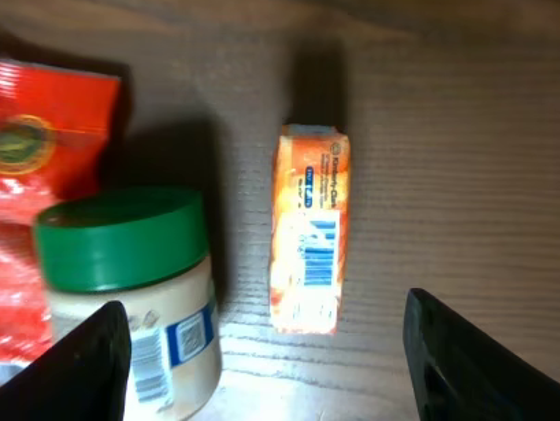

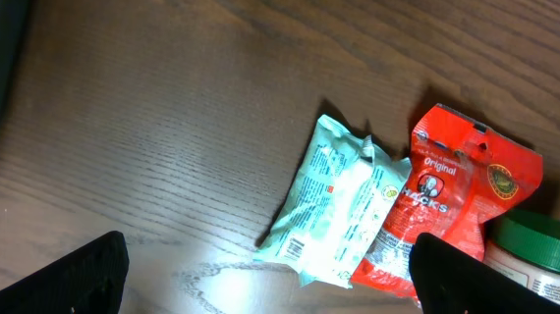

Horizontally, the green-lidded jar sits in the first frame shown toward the left.
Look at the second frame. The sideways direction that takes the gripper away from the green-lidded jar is left.
